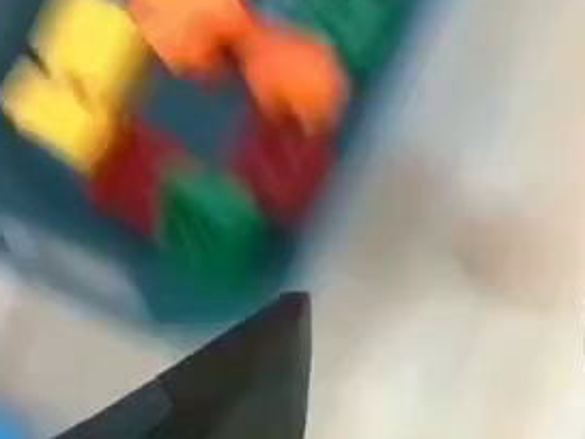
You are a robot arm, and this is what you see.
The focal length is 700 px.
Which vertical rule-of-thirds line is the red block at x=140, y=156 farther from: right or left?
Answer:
Right
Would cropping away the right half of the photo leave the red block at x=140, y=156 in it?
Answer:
Yes
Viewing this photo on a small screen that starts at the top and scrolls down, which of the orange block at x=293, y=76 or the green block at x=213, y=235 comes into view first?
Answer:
The orange block
